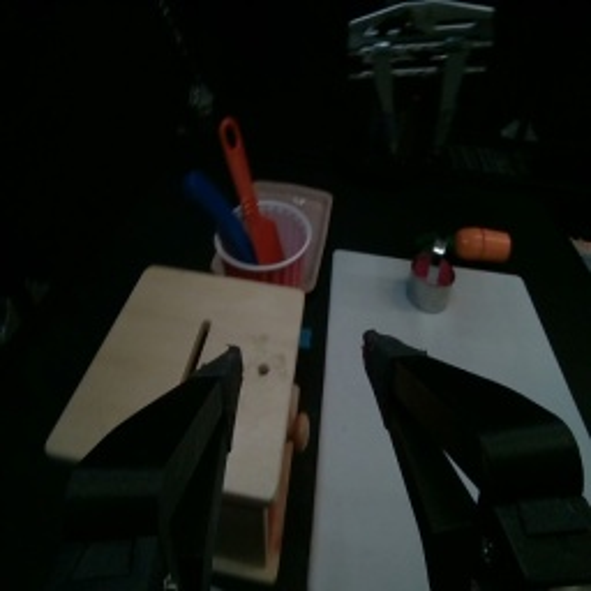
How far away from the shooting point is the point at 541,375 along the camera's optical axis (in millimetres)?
432

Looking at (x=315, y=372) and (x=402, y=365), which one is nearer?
(x=402, y=365)

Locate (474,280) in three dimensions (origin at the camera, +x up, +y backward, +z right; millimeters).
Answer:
(22, -532, 262)

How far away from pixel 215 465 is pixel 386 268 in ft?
1.476

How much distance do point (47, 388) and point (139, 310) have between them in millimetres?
164

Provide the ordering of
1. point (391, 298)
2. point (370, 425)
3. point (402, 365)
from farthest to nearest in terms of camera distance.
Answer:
1. point (391, 298)
2. point (370, 425)
3. point (402, 365)

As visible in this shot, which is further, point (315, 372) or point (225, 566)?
point (315, 372)

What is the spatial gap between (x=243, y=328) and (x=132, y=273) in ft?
0.874

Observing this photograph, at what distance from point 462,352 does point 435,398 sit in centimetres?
39.1

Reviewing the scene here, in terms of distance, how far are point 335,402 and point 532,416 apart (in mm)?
312

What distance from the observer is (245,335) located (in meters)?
0.286

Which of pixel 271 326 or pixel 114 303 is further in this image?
pixel 114 303

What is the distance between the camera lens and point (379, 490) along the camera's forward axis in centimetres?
33.0

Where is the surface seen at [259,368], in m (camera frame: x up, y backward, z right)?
(-0.038, -0.271, -0.029)

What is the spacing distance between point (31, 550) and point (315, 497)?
0.762 feet

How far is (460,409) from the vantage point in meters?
0.084

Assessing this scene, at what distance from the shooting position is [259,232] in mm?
415

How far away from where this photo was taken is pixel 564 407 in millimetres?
406

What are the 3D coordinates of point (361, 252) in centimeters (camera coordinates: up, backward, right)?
(5.4, -54.9, 9.6)

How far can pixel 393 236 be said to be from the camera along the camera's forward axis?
580 millimetres

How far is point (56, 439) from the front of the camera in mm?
226

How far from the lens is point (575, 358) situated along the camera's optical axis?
453mm

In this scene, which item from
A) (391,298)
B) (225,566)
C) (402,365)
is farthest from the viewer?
(391,298)
